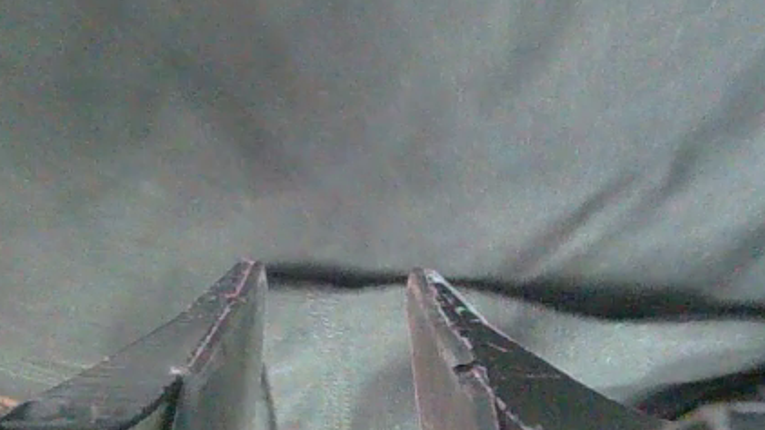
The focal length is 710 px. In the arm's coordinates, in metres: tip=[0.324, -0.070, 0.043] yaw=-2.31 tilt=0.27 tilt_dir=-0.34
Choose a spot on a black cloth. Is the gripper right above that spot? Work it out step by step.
Black cloth: pixel (550, 26)
Going straight down, the gripper lands at: (351, 201)
Error right in the picture ~ 0.039 m
Error up in the picture ~ 0.049 m
Picture right, in the arm's axes = (cos(yaw), sin(yaw)) = (cos(-2.31), sin(-2.31)) = (-0.674, -0.739)
Picture up, in the arm's axes = (-sin(yaw), cos(yaw)) = (0.739, -0.674)
Move = error right * picture right + error up * picture up = 0.039 * (-0.674, -0.739) + 0.049 * (0.739, -0.674) = (0.010, -0.062) m
Goal = tip + move = (0.324, -0.070) + (0.010, -0.062) = (0.334, -0.132) m
Length of the move = sqrt(0.010**2 + (-0.062)**2) = 0.063 m
Lined up (within 0.02 m)? 0.063 >= 0.02, so no
